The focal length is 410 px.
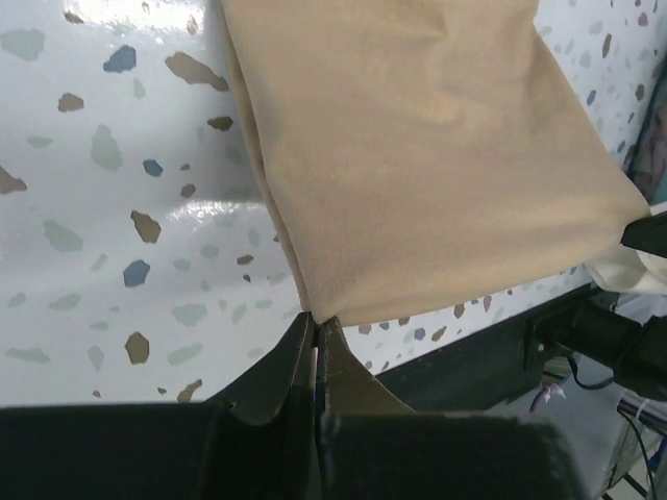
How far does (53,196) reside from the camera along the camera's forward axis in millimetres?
184

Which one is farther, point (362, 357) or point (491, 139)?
point (362, 357)

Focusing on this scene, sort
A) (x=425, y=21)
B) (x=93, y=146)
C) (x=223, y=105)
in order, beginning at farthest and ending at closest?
(x=425, y=21) > (x=223, y=105) > (x=93, y=146)

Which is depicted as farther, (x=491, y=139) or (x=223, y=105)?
(x=491, y=139)

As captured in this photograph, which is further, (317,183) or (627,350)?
(627,350)

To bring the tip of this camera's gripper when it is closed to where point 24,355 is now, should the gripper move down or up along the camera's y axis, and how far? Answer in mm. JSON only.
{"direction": "down", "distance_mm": 26}

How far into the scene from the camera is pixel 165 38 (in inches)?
7.36

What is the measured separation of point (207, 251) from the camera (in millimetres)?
232

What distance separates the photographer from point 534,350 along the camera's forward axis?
468mm

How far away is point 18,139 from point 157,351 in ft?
0.418

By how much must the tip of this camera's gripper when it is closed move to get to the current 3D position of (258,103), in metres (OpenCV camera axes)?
(-0.030, -0.095, 0.041)

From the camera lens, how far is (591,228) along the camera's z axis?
9.34 inches

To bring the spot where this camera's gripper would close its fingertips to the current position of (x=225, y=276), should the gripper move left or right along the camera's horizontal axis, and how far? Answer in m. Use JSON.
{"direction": "left", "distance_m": 0.060}

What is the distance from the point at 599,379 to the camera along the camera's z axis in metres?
0.624

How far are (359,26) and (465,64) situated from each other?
0.079 m

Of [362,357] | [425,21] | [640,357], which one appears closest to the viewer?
[425,21]

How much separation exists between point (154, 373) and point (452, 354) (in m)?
0.271

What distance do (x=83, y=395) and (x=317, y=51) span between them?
22.4 cm

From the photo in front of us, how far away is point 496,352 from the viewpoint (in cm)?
43.8

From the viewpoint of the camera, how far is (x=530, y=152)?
261mm

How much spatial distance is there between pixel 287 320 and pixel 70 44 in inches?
7.44

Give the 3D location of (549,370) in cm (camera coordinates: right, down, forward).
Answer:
(27.0, 15.1, 52.0)

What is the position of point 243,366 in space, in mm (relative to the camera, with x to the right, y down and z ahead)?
(-65, 75, 271)

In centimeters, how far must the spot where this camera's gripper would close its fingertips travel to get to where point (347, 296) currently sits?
1.4

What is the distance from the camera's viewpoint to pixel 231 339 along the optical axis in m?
0.259

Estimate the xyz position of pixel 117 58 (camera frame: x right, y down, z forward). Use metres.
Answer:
(-0.100, -0.087, 0.180)

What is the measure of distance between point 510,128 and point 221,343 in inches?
9.16
